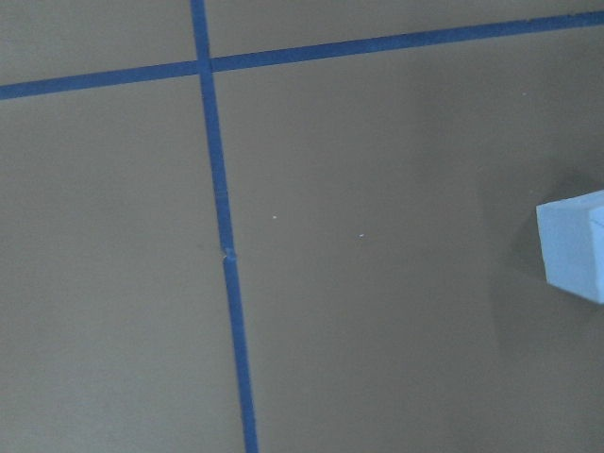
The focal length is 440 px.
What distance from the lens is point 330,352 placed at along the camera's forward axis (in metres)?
0.334

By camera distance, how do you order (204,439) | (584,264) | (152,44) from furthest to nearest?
(204,439) > (152,44) > (584,264)

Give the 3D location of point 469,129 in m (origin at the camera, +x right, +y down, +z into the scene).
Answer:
(0.123, -0.073, 0.323)

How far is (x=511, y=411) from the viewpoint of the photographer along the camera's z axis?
33.9 centimetres

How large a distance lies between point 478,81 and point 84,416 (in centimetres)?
38.7

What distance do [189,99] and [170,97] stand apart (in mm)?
14

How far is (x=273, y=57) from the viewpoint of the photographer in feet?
1.038

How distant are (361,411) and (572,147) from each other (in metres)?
0.254

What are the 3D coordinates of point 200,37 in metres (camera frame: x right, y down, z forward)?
(-0.073, -0.138, 0.315)

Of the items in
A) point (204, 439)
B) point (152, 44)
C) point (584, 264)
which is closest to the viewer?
point (584, 264)

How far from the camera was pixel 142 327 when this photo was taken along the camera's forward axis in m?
0.329

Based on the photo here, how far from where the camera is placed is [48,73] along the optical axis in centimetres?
31.4

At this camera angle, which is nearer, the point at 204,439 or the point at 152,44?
the point at 152,44

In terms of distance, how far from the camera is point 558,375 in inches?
13.31

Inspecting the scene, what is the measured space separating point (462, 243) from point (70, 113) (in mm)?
303

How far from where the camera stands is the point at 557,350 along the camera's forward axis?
33.7 cm

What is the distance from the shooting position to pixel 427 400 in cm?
33.8

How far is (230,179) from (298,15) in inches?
5.02

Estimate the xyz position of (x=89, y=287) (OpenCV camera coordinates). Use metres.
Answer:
(-0.159, 0.043, 0.327)

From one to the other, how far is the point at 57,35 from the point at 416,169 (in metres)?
0.277

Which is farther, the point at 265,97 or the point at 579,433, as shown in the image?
the point at 579,433

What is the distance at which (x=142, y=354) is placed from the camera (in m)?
0.331
